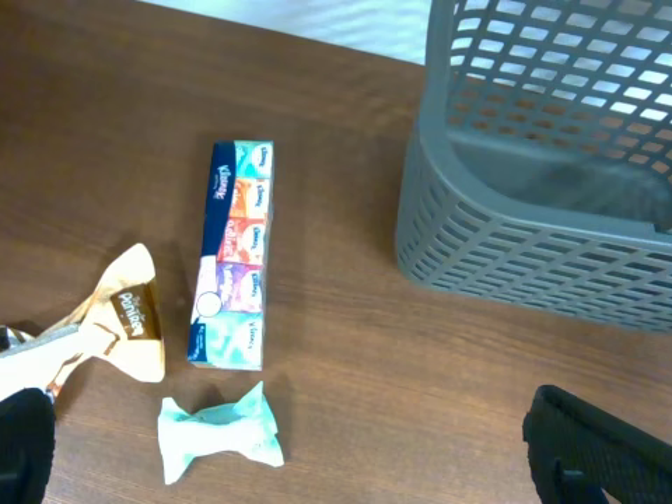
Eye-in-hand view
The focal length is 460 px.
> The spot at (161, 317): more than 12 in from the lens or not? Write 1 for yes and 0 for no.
1
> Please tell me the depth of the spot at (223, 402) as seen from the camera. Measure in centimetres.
approximately 48.3 cm
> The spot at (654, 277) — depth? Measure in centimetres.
approximately 36.7 cm
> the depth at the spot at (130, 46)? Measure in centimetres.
approximately 65.2 cm
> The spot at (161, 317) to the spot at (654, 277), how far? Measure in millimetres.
approximately 472 mm
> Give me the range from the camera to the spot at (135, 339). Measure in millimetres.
approximately 458 mm
